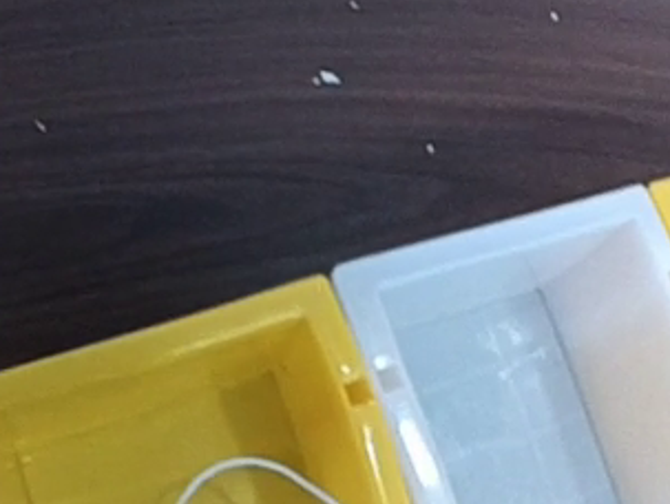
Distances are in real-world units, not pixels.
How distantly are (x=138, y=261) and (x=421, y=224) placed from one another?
0.12 metres

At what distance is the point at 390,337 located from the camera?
20.7 cm

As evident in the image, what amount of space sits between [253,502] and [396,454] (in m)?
0.08

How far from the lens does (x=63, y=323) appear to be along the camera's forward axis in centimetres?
26.5

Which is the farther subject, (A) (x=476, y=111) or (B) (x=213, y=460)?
(A) (x=476, y=111)

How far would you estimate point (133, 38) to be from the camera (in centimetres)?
32.0

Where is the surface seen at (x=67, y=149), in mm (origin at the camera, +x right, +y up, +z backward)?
(-109, 45, -293)

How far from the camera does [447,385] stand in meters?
0.29

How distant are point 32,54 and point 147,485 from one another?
0.640 feet

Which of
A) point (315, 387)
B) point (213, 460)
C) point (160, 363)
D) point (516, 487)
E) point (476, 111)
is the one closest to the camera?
point (160, 363)

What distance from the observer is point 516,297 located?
1.005 feet

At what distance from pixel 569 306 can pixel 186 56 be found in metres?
0.20

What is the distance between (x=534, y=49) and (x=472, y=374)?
6.97 inches

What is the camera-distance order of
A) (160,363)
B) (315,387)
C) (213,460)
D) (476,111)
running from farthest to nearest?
(476,111), (213,460), (315,387), (160,363)

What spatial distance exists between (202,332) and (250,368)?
55mm

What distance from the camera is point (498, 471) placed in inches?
10.95

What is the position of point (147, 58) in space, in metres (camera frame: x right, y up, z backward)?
(-0.081, 0.087, -0.317)

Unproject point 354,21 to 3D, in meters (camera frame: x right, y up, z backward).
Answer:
(0.011, 0.111, -0.348)

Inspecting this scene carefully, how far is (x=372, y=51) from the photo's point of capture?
0.34 meters

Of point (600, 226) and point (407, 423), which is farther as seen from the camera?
point (600, 226)

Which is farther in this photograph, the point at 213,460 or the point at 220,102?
the point at 220,102

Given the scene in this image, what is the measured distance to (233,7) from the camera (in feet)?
1.10

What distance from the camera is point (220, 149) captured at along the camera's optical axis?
30.6 cm
